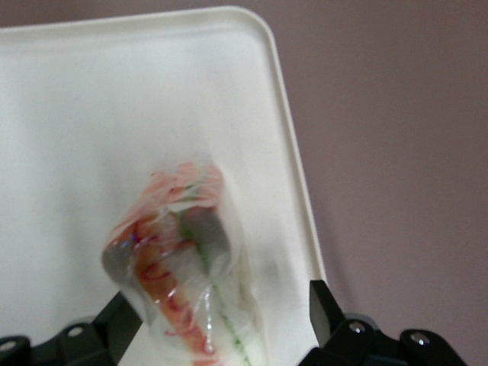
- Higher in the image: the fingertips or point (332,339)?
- the fingertips
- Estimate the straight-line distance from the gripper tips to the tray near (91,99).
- 6.5 inches
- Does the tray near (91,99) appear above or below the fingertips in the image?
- above
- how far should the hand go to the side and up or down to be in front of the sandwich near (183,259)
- left by 0.7 inches, up by 1.0 inches
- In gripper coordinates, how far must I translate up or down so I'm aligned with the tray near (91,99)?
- up by 4.2 inches
